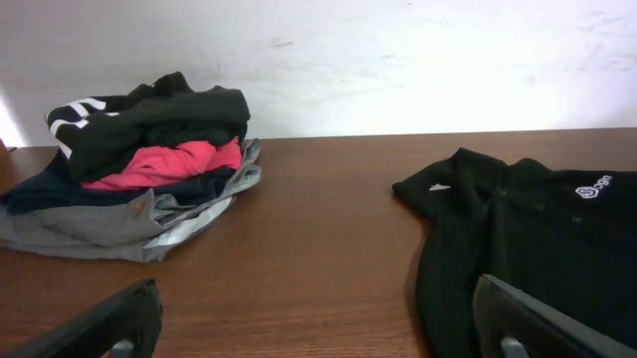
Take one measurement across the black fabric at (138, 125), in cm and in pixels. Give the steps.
Actual size ≈ 21.4 cm
Opposite edges: (60, 146), (243, 98)
Size in the image = √((243 - 60)² + (146 - 98)²) = 189 px
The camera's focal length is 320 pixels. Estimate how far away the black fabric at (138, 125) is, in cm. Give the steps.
Depth = focal length · actual size / size in the image = 320 · 21.4 / 189 = 36.2 cm
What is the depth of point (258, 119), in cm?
60.5
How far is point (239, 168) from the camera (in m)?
0.44
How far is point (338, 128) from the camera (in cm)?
61.8
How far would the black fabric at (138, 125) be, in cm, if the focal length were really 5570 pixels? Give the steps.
Depth = focal length · actual size / size in the image = 5570 · 21.4 / 189 = 630.7 cm
